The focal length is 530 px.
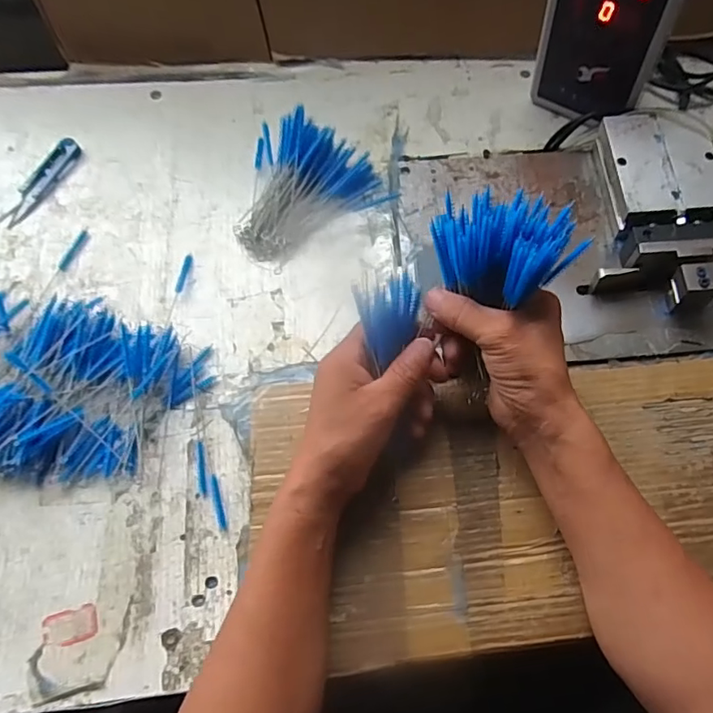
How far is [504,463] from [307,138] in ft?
1.150

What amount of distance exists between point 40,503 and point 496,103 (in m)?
0.561

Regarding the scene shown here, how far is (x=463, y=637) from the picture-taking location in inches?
14.32

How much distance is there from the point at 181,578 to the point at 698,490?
407 millimetres

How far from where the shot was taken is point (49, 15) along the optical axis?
63.6 cm

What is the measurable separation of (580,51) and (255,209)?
340mm

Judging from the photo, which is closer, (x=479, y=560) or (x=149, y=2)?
(x=479, y=560)

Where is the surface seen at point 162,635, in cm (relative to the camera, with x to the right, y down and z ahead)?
(-13.3, 20.1, 39.9)

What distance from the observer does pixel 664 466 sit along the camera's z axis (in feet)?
1.275

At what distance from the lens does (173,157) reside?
0.584 meters

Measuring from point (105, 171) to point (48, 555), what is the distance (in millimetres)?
362

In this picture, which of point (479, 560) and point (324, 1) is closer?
point (479, 560)

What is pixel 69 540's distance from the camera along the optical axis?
0.437m

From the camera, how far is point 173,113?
609 millimetres

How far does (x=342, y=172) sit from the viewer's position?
53.7cm

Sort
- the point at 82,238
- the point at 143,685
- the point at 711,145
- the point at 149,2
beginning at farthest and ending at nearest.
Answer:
the point at 149,2, the point at 82,238, the point at 711,145, the point at 143,685

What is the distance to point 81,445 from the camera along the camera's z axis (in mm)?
453

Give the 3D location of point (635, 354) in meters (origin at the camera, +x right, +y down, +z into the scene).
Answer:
(0.244, -0.001, 0.425)

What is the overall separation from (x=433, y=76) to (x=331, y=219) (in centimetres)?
21.4

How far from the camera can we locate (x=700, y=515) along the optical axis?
0.371 m

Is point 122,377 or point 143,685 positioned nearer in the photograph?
point 143,685

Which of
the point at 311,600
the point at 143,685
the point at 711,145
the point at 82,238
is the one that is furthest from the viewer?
the point at 82,238

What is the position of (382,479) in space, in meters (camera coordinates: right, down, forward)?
(0.024, 0.098, 0.414)
